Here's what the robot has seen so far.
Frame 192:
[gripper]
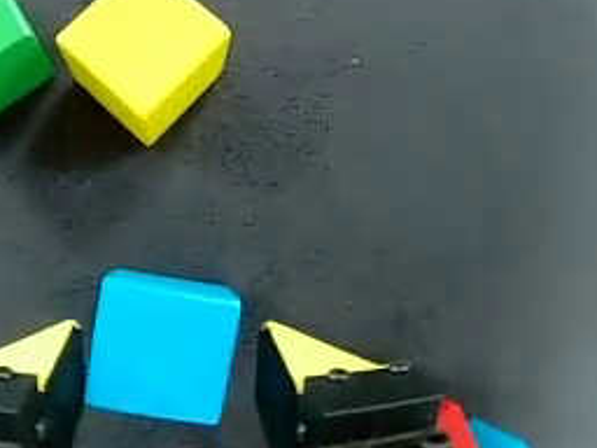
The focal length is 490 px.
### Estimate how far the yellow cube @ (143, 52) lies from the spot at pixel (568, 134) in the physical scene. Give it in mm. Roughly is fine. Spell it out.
One hundred fifty-eight millimetres

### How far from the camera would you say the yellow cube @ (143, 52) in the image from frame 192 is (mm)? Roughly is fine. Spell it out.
One hundred two millimetres

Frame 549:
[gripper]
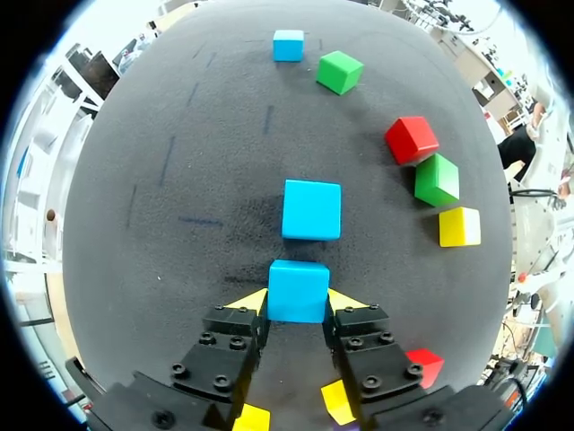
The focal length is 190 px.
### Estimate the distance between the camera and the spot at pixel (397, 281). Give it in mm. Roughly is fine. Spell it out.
One hundred twenty-four millimetres

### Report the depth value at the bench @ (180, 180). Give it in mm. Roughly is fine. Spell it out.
One hundred twenty-five millimetres

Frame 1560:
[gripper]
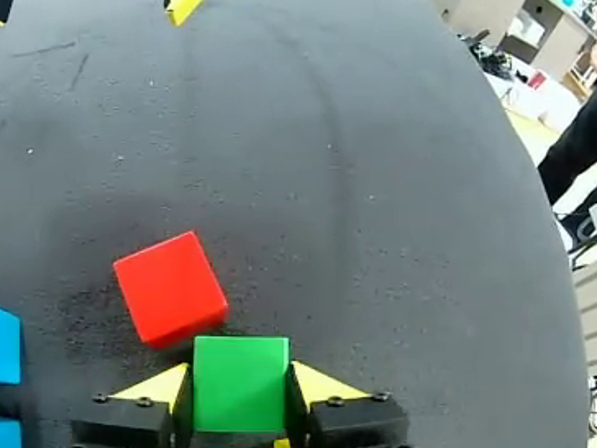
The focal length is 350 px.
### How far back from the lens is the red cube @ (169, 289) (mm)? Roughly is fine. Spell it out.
One hundred five millimetres

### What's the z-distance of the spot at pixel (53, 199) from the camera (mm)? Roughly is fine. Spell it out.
One hundred thirty-seven millimetres

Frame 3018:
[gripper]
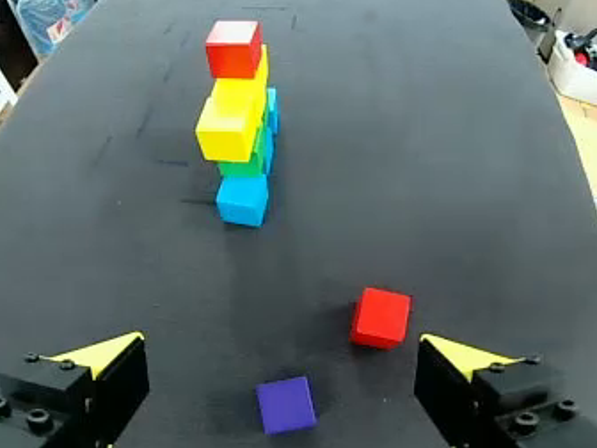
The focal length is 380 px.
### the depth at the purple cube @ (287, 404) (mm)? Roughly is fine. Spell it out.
One hundred ninety-seven millimetres

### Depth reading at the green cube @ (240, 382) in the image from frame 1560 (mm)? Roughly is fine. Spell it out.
Ninety-seven millimetres

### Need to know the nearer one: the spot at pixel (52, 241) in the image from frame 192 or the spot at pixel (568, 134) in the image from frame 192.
The spot at pixel (52, 241) in the image from frame 192

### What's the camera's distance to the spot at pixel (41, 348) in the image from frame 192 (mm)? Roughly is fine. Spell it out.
Ninety-one millimetres

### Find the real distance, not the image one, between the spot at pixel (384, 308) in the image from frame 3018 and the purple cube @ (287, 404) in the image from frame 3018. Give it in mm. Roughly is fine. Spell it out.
Eighty-three millimetres

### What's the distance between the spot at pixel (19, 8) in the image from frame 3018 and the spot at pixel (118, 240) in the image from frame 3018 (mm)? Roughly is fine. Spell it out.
Two thousand twenty-two millimetres

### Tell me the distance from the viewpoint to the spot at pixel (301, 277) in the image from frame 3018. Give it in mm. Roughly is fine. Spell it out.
Two hundred sixty-six millimetres

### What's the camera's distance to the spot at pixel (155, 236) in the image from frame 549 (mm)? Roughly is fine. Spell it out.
One hundred seventeen millimetres

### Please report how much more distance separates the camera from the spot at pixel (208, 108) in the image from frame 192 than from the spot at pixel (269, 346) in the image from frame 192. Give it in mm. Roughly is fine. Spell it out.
Twenty-three millimetres

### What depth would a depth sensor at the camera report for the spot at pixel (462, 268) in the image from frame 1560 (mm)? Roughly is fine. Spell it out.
One hundred seventy-two millimetres

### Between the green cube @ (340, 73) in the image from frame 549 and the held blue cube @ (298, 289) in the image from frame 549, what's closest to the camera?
The held blue cube

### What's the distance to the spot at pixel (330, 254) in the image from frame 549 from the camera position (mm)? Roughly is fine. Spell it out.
One hundred twenty-four millimetres

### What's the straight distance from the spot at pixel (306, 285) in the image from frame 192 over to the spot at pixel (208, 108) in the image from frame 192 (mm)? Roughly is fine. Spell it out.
Fifty-eight millimetres

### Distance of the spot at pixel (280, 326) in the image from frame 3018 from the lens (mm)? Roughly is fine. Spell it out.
Two hundred forty-nine millimetres

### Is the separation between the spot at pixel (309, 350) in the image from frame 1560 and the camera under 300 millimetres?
Yep

